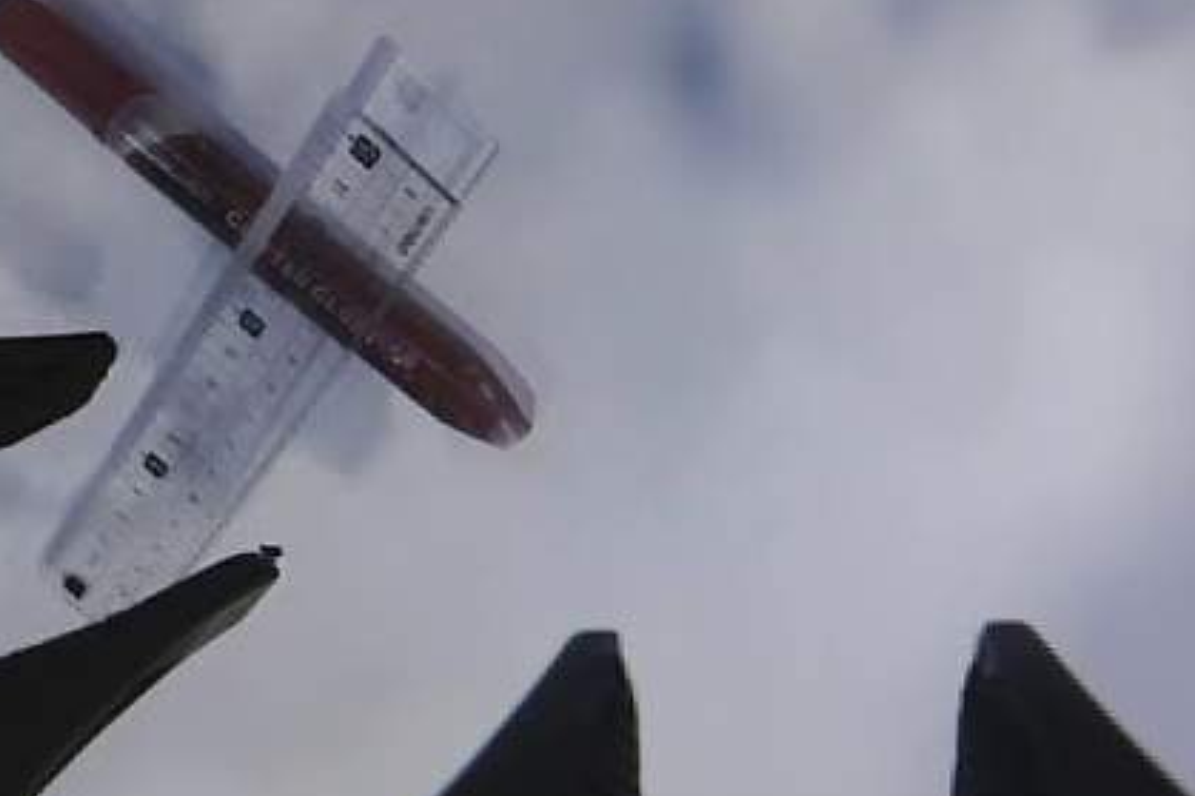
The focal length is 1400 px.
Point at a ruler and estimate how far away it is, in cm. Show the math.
Location: (386, 169)
Edges: (204, 305), (327, 387)
Size in pixels = √((327 − 204)² + (387 − 305)²) = 148 px
Real size ≈ 2.9 cm
Depth = focal length × real size ÷ size in pixels = 1400 × 2.9 ÷ 148 = 27.4 cm
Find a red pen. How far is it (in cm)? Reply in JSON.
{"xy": [426, 349], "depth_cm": 27.2}
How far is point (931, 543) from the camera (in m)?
0.268
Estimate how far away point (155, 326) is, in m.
0.300
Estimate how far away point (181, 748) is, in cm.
34.1
